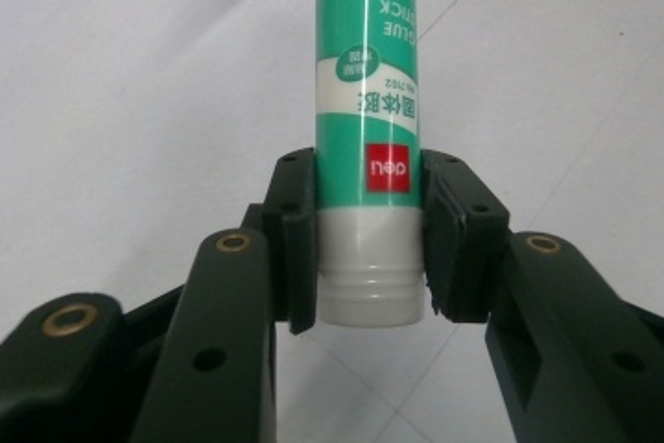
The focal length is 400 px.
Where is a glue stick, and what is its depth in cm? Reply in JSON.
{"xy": [367, 154], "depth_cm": 7.9}
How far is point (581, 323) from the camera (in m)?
0.056
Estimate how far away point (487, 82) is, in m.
0.187
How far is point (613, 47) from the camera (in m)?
0.195
